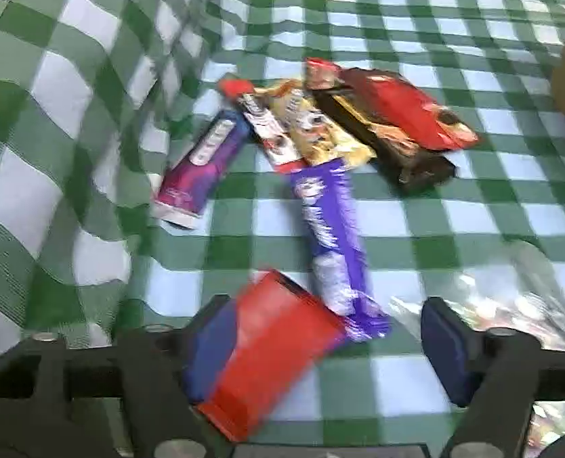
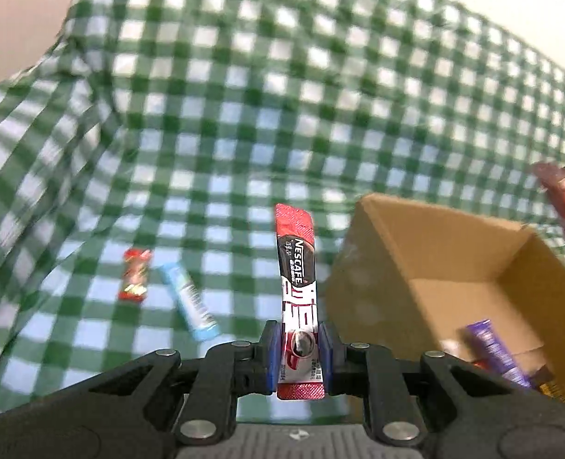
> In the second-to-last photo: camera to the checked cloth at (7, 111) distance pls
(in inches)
Approximately 6.7 in
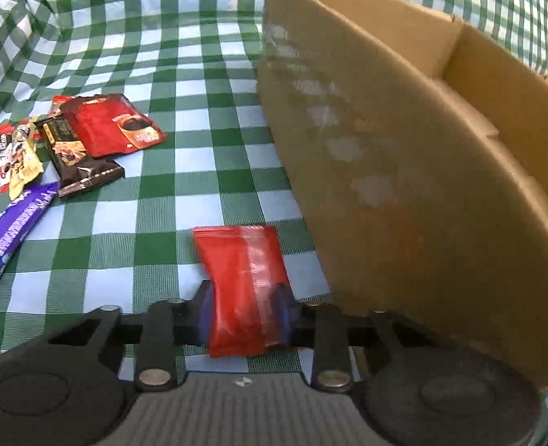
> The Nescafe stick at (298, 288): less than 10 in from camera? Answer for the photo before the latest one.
Yep
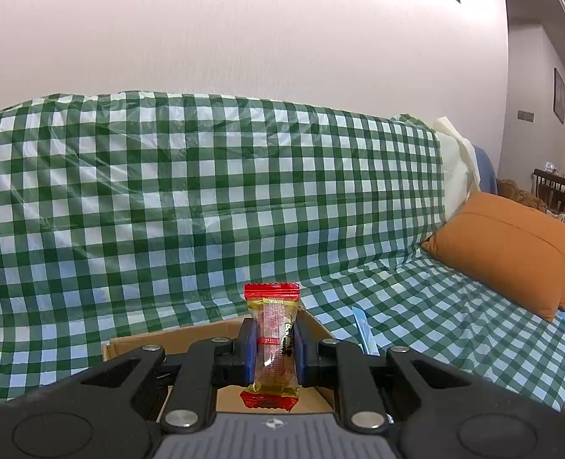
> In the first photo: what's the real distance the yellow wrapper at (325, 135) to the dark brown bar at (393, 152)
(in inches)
Approximately 1.9 in
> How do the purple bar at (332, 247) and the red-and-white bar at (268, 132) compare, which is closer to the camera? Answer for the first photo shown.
The purple bar
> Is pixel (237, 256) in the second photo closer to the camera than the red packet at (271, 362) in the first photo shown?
Nope
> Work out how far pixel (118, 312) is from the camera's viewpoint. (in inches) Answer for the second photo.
Approximately 12.0 in
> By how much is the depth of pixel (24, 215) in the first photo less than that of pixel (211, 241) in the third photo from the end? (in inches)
10.2 in
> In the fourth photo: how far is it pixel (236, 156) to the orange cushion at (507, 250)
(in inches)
Approximately 32.8 in
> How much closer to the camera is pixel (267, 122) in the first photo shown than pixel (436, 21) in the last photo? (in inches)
26.3 in
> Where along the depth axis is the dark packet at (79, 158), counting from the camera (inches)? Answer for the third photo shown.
Approximately 7.9 in
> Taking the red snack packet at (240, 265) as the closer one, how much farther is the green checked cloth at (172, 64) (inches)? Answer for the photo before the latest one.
Approximately 7.4 in
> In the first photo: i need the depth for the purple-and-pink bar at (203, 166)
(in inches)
Approximately 13.2 in
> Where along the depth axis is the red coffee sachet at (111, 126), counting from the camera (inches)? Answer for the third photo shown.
Approximately 9.2 in
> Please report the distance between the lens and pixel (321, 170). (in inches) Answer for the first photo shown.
Approximately 12.1 in
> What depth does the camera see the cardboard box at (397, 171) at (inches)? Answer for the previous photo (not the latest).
Approximately 4.3 in
